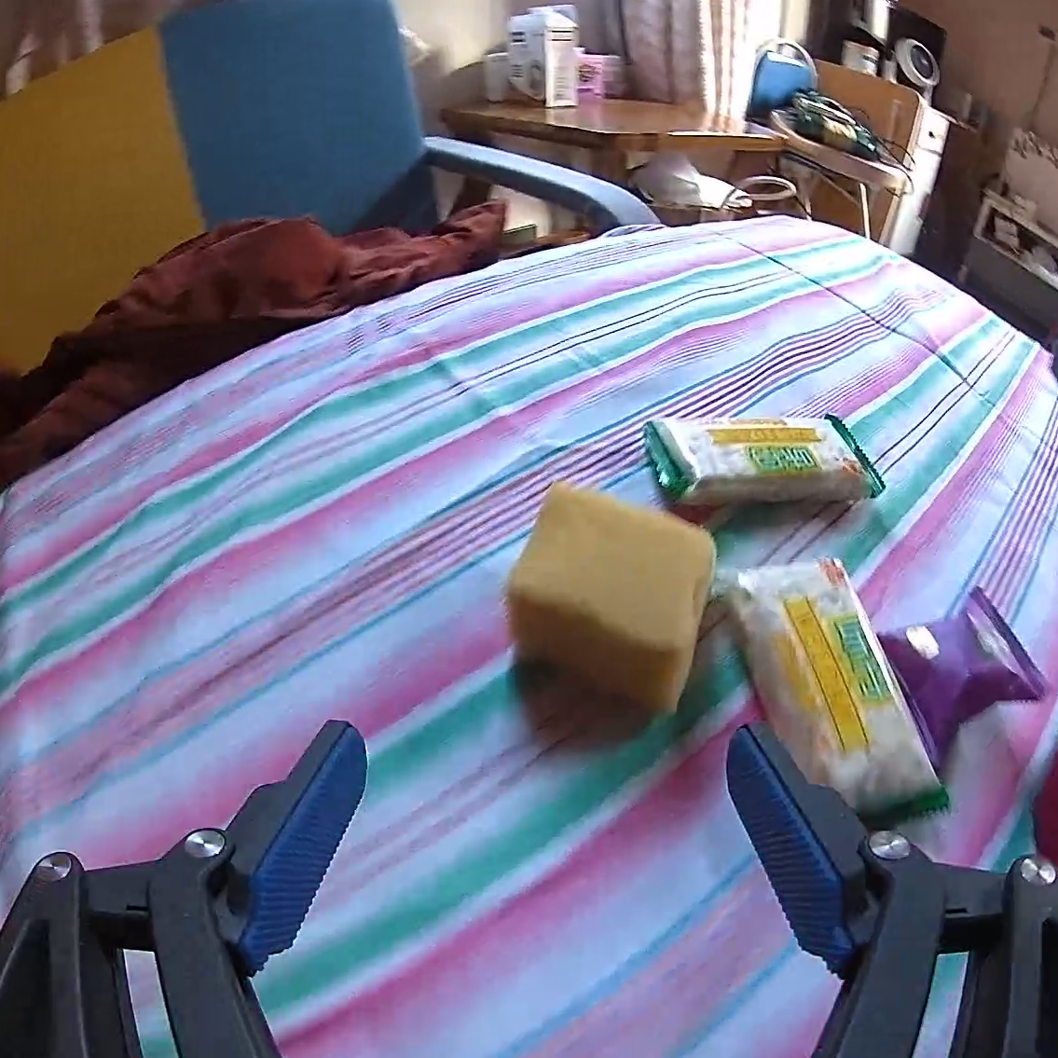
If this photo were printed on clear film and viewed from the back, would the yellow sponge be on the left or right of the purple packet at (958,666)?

right

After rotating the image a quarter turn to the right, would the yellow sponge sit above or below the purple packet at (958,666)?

above

